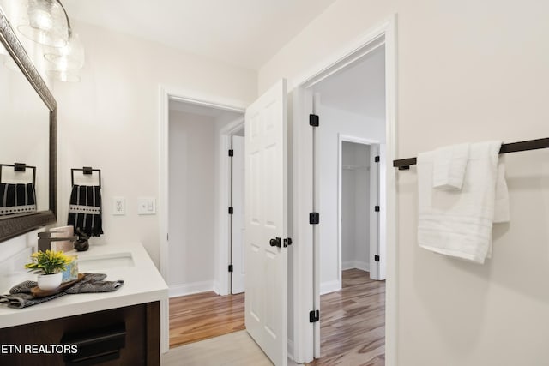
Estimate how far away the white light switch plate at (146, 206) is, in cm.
208.2
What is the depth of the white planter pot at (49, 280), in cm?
84.8
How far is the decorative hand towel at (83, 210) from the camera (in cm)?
181.9
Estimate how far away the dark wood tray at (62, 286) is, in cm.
84.7
